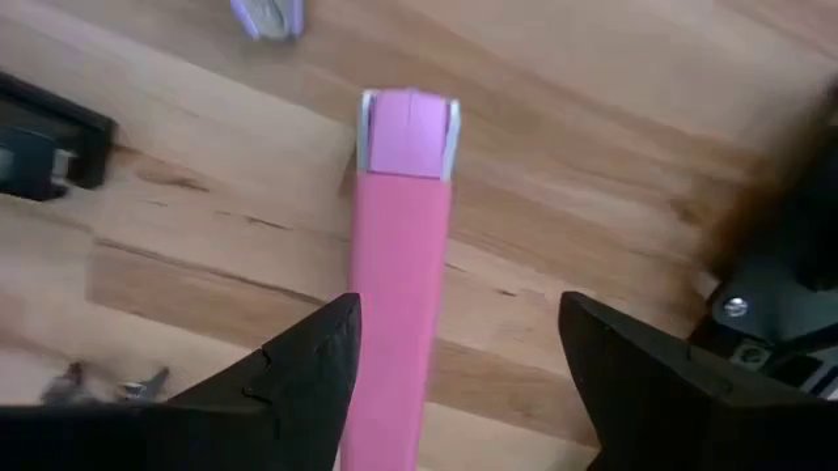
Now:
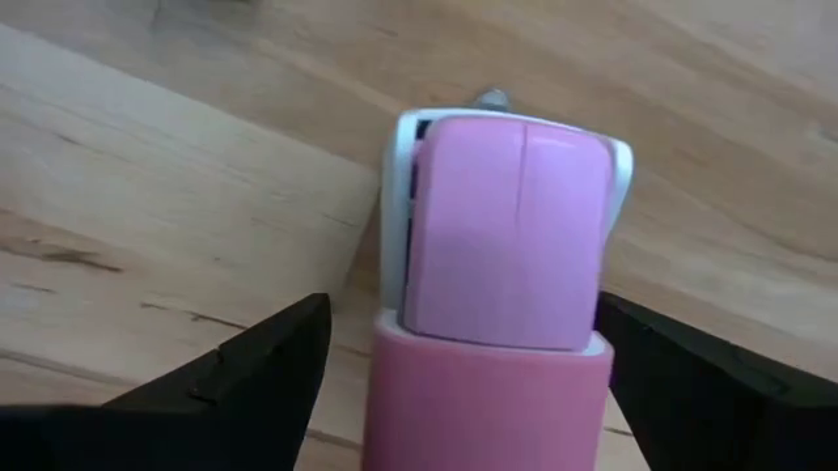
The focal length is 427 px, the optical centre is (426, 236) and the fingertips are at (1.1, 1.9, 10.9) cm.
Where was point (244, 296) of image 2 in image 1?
[280, 205]
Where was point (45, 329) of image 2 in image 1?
[159, 231]
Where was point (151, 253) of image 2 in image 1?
[228, 179]
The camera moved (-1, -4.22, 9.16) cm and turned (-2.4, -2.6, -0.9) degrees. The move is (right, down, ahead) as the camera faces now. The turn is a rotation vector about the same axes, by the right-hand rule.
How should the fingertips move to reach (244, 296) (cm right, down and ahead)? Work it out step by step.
In image 1: (280, 205)
Lens distortion: small
With the camera's turn undone = (280, 205) rotated by (2.4, 2.6, 0.9) degrees = (301, 185)
Shift in y = 185 - 296 = -111 px
Pixels from centre = 185 - 236 = -51 px
Depth = (focal length * move down - pixels from centre * move ahead) / shift = (427 * (-4.22) - (-51) * 9.16) / (-111) = (-1801.94 - (-467.16)) / (-111) = -1334.78 / (-111) = 12.0 cm
Right of the camera = (x - centre x) * depth / focal length = (244 - 426) * 12.0 / 427 = -5.1 cm
Down from the camera = (y - centre y) * depth / focal length = (296 - 236) * 12.0 / 427 = 1.7 cm
From the fingertips = (right, down, depth) - fingertips = (-5.1, 1.7, 12.0) - (1.1, 1.9, 10.9) = (-6.2, -0.2, 1.1) cm
Is that point where the fingertips would close? no
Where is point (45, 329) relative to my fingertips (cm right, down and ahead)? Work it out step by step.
In image 1: (159, 231)
Lens distortion: small
With the camera's turn undone = (159, 231) rotated by (2.4, 2.6, 0.9) degrees = (185, 210)
Shift in x = 185 - 45 = 140 px
Pixels from centre = 185 - 426 = -241 px
Depth = (focal length * move right - pixels from centre * move ahead) / shift = (427 * (-1) - (-241) * 9.16) / 140 = (-427 - (-2207.56)) / 140 = 1780.56 / 140 = 12.7 cm
Right of the camera ≈ -11.5 cm
Down from the camera ≈ 2.8 cm
From the fingertips = (right, down, depth) - fingertips = (-11.5, 2.8, 12.7) - (1.1, 1.9, 10.9) = (-12.6, 0.9, 1.8) cm
Is that point where the fingertips would close? no
